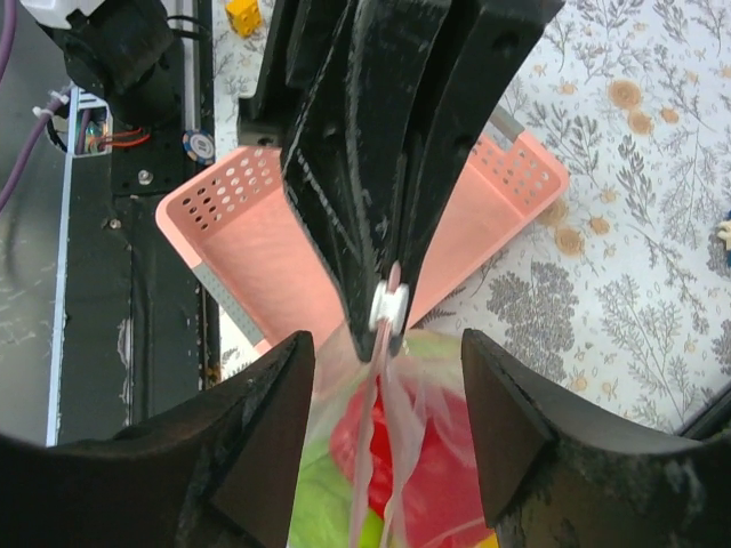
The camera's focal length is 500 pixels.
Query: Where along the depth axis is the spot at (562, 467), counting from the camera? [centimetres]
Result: 6.2
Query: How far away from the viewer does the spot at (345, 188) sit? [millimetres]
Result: 176
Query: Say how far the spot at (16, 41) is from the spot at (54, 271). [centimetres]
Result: 28.4
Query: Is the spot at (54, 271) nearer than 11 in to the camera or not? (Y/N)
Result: N
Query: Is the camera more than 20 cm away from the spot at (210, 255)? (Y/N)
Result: Y
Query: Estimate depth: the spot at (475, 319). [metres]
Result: 0.464
